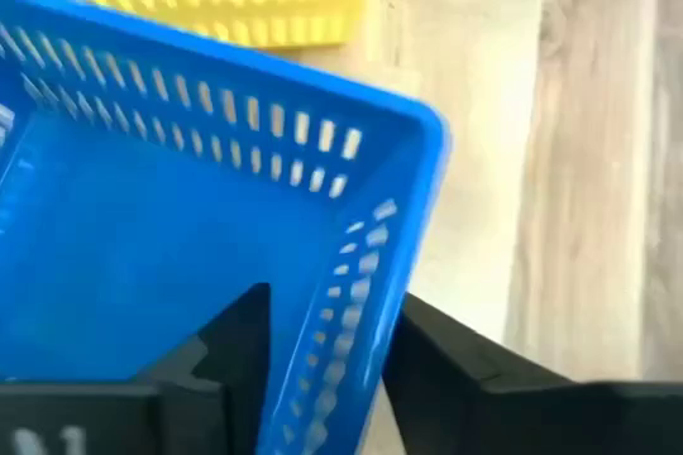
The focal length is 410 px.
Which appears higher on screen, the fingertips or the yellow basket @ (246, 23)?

the yellow basket @ (246, 23)

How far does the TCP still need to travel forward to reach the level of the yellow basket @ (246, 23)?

~3.4 in

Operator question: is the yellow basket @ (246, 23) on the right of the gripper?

nope

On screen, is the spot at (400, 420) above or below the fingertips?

below

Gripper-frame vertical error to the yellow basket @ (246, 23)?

up 3.0 in

